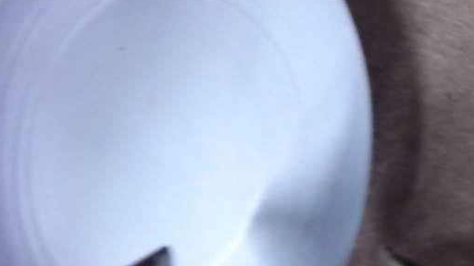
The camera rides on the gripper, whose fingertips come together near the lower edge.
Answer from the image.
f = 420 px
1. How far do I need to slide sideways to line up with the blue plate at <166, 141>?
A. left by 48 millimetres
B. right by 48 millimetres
A. left by 48 millimetres
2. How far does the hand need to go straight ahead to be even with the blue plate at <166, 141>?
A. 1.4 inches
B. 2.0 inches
B. 2.0 inches
